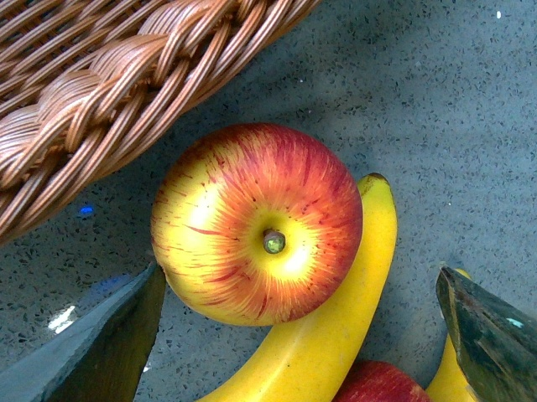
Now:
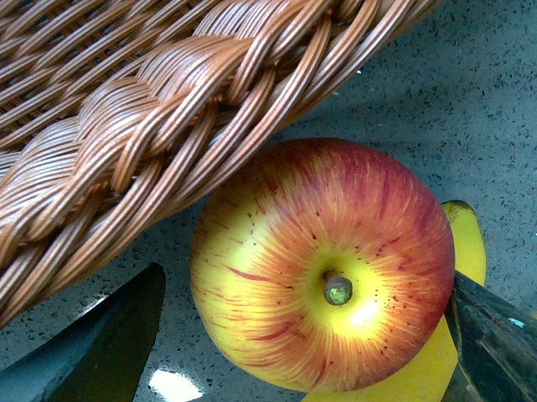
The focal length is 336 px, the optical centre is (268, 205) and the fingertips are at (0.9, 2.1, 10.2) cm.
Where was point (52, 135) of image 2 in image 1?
[15, 119]
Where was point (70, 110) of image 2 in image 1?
[31, 99]
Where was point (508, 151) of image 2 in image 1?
[420, 133]
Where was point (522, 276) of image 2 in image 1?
[440, 240]
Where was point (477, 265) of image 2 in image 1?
[388, 225]
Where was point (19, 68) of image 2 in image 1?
out of view
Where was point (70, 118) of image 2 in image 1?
[30, 105]
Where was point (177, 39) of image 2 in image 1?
[124, 38]
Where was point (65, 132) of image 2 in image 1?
[27, 116]
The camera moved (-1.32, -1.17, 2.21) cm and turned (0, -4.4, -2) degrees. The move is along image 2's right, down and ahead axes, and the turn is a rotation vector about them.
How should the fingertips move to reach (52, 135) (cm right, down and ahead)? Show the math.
Same point in image 1: (15, 119)
Lens distortion: small, but the point shifts too little to triangulate reliably
Depth ~ 9.4 cm
Right of the camera = (x - centre x) * depth / focal length = (52 - 268) * 9.4 / 336 = -6.0 cm
Down from the camera = (y - centre y) * depth / focal length = (135 - 205) * 9.4 / 336 = -2.0 cm
Offset = (right, down, depth) - fingertips = (-6.0, -2.0, 9.4) - (0.9, 2.1, 10.2) = (-6.9, -4.1, -0.8) cm
Between the fingers? no
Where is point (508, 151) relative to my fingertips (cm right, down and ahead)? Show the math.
Same point in image 1: (420, 133)
Lens distortion: small
With the camera's turn undone = (420, 133) rotated by (0, 4.4, 2) degrees = (455, 136)
Parallax in x = 455 - 508 = -53 px
Pixels from centre = 455 - 268 = 187 px
Depth = (focal length * move right - pixels from centre * move ahead) / parallax = (336 * (-1.32) - 187 * 2.21) / (-53) = (-443.52 - 413.27) / (-53) = -856.79 / (-53) = 16.2 cm
Right of the camera ~ 11.7 cm
Down from the camera ~ -2.7 cm
Offset = (right, down, depth) - fingertips = (11.7, -2.7, 16.2) - (0.9, 2.1, 10.2) = (10.8, -4.8, 6.0) cm
Between the fingers? no
